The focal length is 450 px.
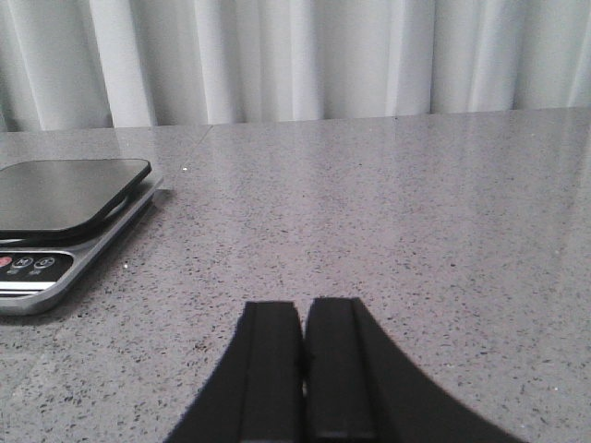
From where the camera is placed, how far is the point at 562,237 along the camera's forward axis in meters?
0.34

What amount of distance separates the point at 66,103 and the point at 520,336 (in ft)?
2.28

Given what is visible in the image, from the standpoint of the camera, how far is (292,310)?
0.331 feet

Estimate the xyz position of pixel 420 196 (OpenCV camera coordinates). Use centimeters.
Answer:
(11.7, -1.4, 41.7)

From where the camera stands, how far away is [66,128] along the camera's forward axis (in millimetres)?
715

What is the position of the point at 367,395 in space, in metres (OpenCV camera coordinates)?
(0.013, 0.031, 0.077)

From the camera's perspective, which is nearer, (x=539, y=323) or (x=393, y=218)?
(x=539, y=323)

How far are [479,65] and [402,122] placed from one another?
146mm

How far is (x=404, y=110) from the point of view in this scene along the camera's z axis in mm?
695

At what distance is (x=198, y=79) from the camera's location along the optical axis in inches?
27.48

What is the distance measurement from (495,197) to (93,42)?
60.5 cm

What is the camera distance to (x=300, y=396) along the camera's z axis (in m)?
0.08

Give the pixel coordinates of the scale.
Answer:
(54,212)

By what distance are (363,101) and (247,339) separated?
2.172ft

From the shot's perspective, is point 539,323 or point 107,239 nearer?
point 539,323

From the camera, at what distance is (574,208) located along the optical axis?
0.38 meters

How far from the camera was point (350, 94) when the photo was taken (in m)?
0.71

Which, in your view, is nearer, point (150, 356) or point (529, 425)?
point (529, 425)
